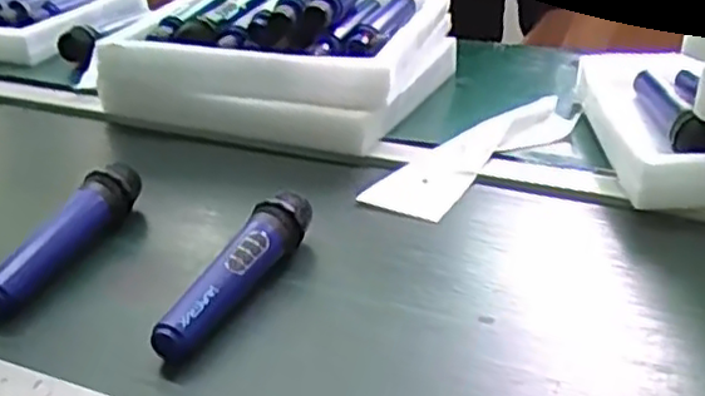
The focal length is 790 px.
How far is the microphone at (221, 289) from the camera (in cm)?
63.7
